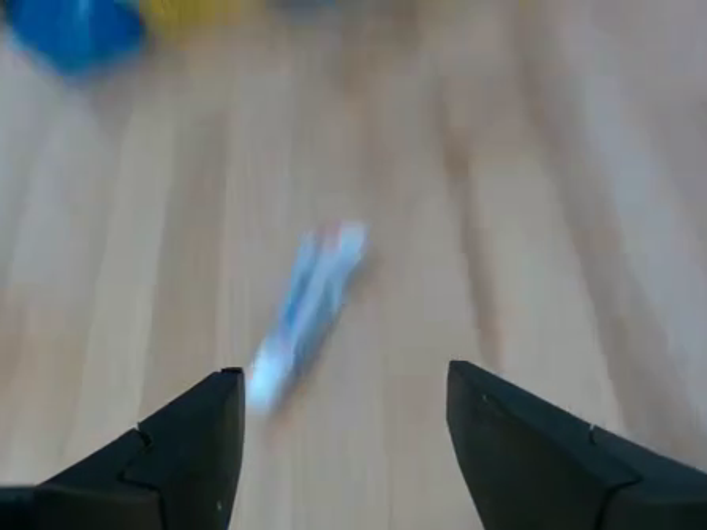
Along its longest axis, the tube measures 0.12 m.
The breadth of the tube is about 0.03 m.
